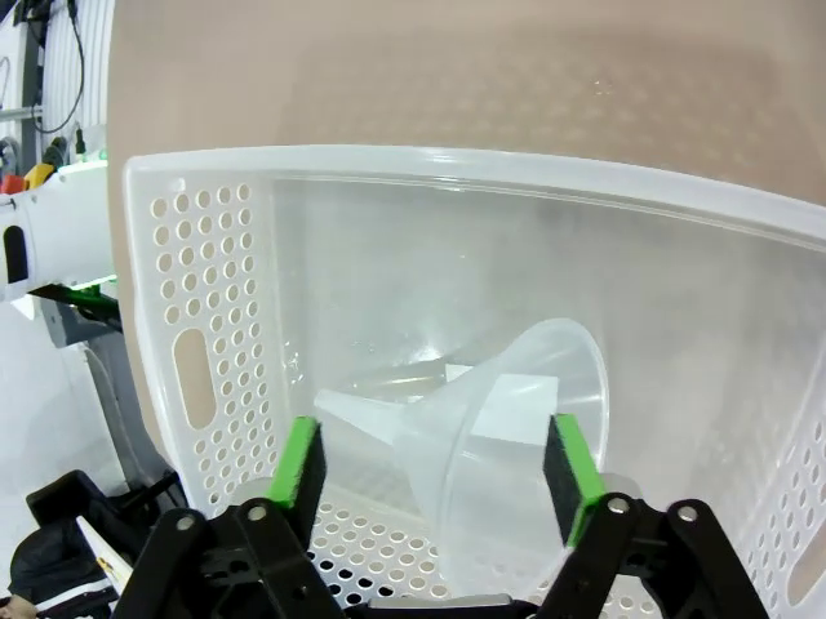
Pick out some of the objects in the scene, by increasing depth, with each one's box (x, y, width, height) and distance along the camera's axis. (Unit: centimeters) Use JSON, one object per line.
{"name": "clear plastic funnel", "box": [394, 319, 215, 278], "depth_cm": 21.6}
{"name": "white plastic basket", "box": [125, 146, 701, 472], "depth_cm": 23.4}

